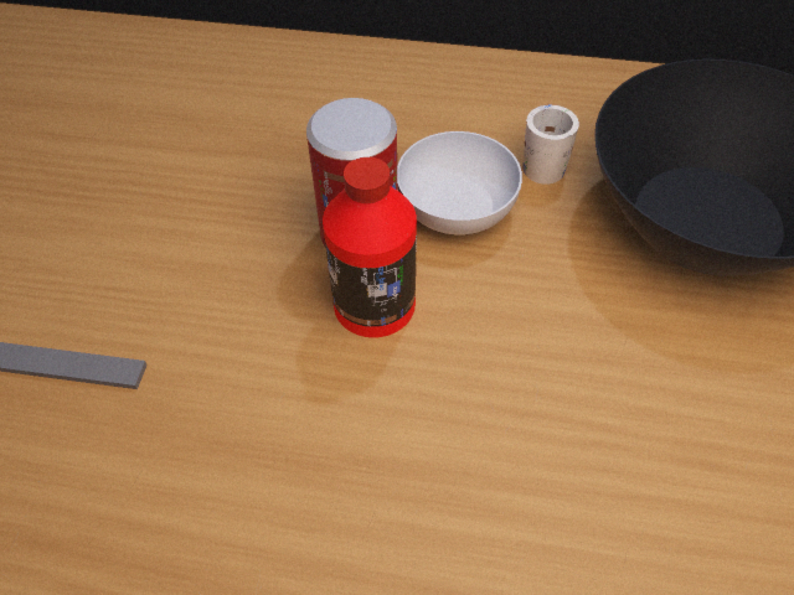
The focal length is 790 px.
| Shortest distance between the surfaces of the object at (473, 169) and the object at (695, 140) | 6.4 centimetres |
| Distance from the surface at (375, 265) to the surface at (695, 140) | 34.7 centimetres |
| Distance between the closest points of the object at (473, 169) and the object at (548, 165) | 1.8 centimetres |
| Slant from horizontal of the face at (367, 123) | 0 degrees |
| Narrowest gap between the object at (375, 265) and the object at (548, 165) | 15.8 centimetres |
